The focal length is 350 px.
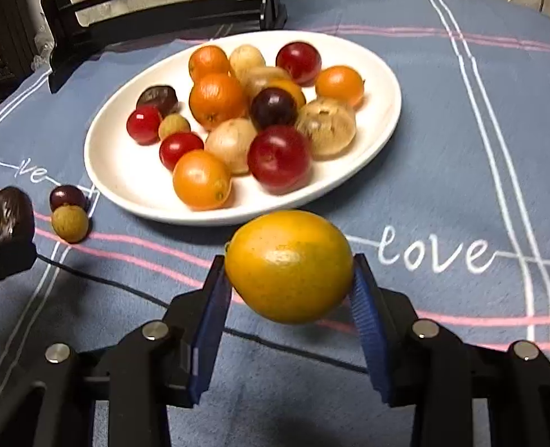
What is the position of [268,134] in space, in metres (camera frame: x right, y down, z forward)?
(-0.004, -0.051, 0.197)

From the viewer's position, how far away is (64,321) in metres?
0.189

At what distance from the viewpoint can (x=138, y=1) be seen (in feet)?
3.284

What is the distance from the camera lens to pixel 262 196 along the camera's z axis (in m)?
0.218

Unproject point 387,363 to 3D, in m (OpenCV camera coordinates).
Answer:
(0.025, 0.033, 0.073)

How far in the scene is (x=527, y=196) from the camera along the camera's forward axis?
0.590ft

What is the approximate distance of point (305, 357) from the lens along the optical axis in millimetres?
158

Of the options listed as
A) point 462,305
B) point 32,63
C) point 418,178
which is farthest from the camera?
point 32,63

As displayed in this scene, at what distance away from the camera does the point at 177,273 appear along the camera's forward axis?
7.86 inches

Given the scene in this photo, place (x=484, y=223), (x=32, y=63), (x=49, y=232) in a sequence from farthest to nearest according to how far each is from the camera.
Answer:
(x=32, y=63), (x=49, y=232), (x=484, y=223)

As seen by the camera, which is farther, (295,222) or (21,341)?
(21,341)

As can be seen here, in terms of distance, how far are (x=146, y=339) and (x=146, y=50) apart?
477 mm

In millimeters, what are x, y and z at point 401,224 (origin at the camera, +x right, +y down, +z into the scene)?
(73, 2, 192)

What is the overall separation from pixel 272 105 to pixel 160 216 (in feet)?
0.318

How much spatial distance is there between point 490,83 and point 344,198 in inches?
7.49

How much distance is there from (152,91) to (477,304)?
0.302 meters

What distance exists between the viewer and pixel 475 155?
21.0cm

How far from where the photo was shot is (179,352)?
78 mm

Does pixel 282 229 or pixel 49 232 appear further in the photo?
pixel 49 232

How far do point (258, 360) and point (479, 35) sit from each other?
15.52 inches

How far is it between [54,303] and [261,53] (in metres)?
0.297

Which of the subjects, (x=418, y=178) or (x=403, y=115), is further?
(x=403, y=115)

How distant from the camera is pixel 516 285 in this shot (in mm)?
147
